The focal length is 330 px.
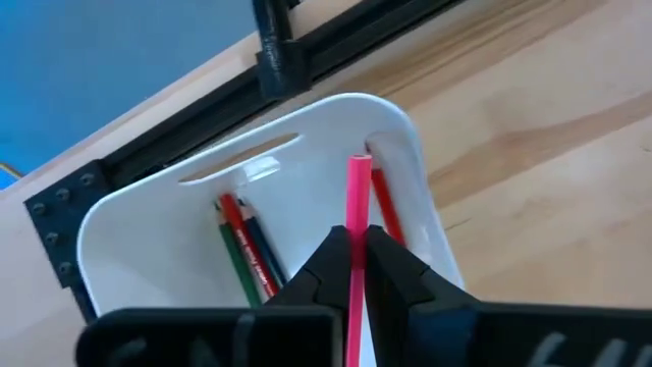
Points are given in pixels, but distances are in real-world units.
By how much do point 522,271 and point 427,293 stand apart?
144 millimetres

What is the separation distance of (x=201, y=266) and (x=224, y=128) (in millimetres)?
81

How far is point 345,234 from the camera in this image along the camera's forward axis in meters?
0.10

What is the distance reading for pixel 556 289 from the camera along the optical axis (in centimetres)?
17.4

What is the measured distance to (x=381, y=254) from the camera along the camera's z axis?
8.2 cm

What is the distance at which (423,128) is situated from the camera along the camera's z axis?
7.19 inches

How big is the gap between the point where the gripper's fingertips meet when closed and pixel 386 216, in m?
0.07

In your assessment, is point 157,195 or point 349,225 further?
point 157,195

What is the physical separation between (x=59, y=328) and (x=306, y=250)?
0.634 feet

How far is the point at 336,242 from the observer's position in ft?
0.30

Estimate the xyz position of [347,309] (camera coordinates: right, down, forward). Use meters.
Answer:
(0.004, 0.023, 0.061)

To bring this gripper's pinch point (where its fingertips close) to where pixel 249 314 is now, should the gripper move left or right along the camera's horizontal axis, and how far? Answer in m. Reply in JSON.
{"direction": "left", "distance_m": 0.019}

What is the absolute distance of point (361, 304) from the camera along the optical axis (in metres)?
0.10

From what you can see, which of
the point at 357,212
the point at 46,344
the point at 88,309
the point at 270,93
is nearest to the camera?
the point at 357,212

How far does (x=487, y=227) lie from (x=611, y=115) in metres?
0.08

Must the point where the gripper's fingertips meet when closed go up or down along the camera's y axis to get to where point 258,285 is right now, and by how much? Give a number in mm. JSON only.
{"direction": "down", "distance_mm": 41}

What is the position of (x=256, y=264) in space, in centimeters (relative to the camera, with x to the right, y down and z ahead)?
(-4.3, 4.6, 19.6)

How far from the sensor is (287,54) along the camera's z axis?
0.18 m

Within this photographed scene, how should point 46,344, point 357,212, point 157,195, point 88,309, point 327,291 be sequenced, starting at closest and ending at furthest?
point 327,291, point 357,212, point 157,195, point 88,309, point 46,344

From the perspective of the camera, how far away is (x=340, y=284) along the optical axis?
67mm

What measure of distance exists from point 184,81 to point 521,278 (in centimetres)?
22.8

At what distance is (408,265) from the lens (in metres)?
0.08

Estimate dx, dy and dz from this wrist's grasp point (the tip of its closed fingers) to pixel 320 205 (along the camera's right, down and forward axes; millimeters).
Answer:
(-15, -8, 83)

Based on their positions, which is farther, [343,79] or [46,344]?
[46,344]

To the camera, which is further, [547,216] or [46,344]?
[46,344]

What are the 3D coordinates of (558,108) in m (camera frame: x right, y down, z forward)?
(0.120, -0.040, 0.170)

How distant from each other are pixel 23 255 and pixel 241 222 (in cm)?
17.4
